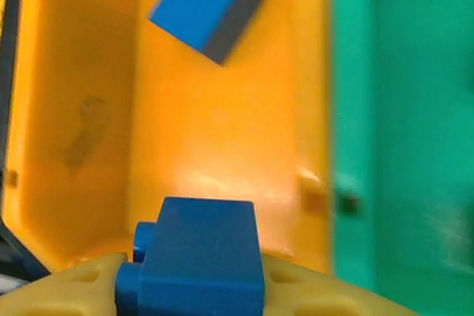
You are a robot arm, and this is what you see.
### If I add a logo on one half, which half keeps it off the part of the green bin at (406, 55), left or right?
left

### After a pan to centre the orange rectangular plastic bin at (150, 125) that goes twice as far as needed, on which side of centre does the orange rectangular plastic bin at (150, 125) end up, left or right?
right

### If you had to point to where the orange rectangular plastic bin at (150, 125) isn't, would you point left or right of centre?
right

